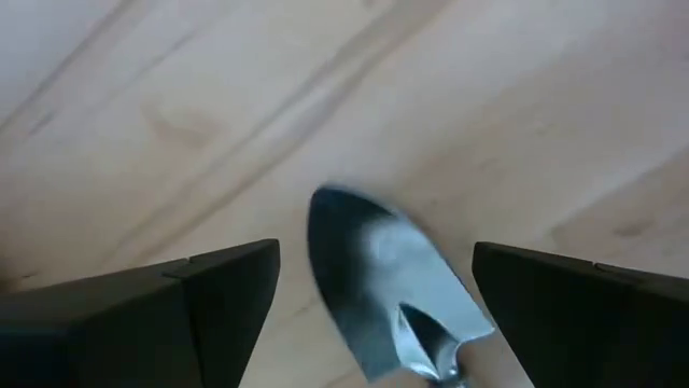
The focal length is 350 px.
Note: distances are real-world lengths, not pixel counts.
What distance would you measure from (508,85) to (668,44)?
1.70 inches

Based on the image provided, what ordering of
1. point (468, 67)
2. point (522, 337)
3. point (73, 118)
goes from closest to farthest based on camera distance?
point (522, 337) → point (468, 67) → point (73, 118)

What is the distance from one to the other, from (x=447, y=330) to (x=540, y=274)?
52 millimetres

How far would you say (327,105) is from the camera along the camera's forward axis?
0.12 meters

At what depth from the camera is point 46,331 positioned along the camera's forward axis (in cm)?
4.0

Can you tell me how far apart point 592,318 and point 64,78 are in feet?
0.57

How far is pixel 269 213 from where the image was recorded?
12.4cm

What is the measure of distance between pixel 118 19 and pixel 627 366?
16.6 centimetres

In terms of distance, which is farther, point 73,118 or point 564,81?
point 73,118

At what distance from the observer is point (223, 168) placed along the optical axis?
0.12 metres

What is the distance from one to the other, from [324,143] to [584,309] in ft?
0.27

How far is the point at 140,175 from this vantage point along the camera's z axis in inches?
5.06

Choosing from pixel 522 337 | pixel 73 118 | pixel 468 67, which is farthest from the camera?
pixel 73 118

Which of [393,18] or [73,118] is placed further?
[73,118]

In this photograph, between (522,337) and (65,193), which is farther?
(65,193)

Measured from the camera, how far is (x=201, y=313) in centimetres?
6.7

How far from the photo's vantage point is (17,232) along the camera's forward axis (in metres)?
0.14

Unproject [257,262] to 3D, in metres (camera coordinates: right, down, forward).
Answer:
(-0.022, 0.017, 0.089)

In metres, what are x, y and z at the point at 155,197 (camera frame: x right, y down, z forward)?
(-0.070, 0.000, 0.129)

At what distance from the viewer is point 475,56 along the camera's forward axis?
10.6 centimetres

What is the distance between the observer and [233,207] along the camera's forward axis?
0.412 ft

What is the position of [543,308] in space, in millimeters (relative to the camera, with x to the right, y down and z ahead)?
(44, 25, 77)

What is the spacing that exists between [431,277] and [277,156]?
0.07 meters
